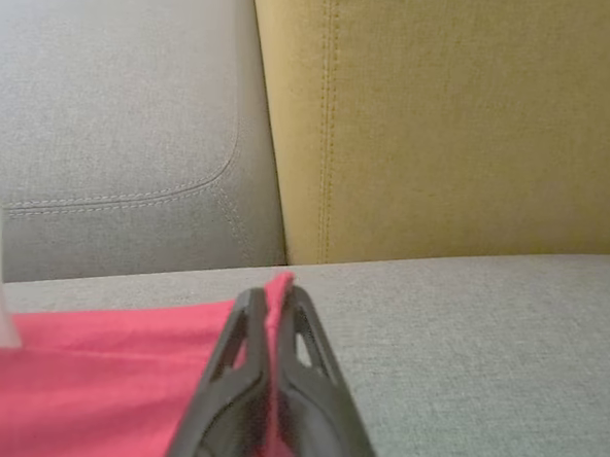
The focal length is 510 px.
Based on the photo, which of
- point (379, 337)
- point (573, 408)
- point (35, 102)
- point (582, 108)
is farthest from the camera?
point (35, 102)

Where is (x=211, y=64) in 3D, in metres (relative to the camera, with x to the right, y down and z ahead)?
(-0.102, -0.179, 0.560)

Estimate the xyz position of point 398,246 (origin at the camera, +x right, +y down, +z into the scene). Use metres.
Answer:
(0.066, 0.013, 0.369)

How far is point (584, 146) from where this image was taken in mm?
331

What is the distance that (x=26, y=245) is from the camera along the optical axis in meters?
0.378

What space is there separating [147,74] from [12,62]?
0.146 m

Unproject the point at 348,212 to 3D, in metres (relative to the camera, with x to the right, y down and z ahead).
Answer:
(0.030, -0.011, 0.362)

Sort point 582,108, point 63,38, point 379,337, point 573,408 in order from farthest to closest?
point 63,38
point 582,108
point 379,337
point 573,408

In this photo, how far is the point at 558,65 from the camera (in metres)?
0.294

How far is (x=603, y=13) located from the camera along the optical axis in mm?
279

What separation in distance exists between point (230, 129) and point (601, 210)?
0.301 m

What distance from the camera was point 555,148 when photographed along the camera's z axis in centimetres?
32.9

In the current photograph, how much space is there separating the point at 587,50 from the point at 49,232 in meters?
0.375

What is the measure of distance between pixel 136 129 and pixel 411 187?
241 millimetres

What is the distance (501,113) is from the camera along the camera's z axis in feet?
1.018

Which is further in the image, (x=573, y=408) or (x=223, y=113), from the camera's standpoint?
(x=223, y=113)

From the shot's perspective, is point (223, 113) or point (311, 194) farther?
point (223, 113)

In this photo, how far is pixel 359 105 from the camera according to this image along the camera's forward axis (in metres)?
0.312

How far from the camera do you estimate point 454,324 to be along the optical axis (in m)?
0.241

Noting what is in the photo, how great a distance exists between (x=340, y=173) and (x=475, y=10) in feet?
0.402

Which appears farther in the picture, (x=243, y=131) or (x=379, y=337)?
(x=243, y=131)

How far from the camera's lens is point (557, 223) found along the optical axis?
0.368 metres

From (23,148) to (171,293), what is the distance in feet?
0.776
